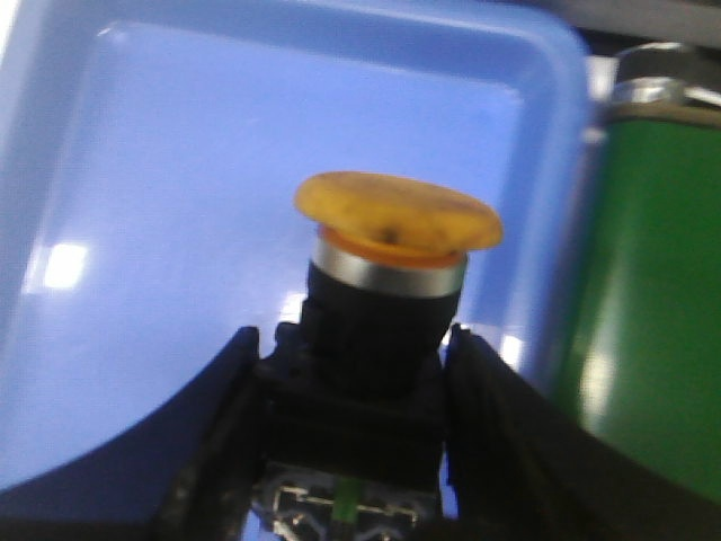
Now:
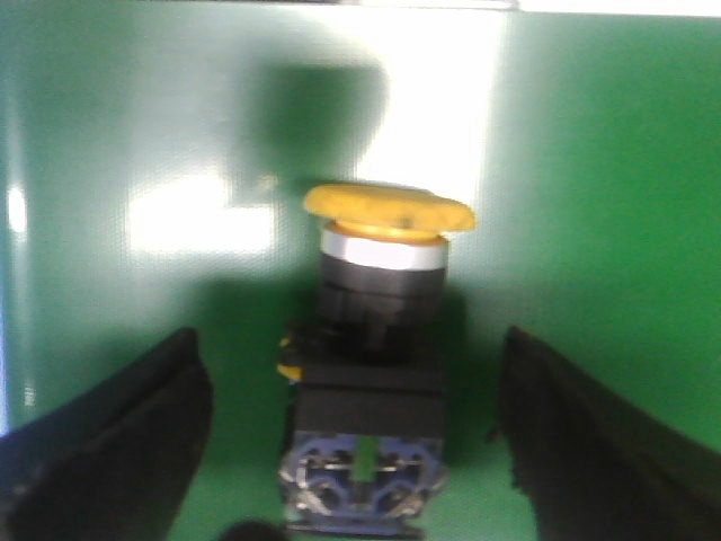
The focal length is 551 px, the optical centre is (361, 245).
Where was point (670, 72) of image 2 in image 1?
out of view
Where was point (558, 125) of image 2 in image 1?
out of view
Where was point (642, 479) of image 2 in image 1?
on the gripper
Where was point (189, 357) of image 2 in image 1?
on the gripper
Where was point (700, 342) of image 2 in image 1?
out of view
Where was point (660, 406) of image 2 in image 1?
out of view
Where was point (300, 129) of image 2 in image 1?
out of view
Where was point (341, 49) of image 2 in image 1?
out of view
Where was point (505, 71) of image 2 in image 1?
out of view
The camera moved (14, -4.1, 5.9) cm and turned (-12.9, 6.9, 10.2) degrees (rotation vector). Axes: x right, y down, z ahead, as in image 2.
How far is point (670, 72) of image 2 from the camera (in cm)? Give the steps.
In image 1: out of view, so can't triangulate
Estimated depth ~ 14.4 cm
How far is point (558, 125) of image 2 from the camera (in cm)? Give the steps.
In image 1: out of view, so can't triangulate
Estimated depth ~ 14.4 cm
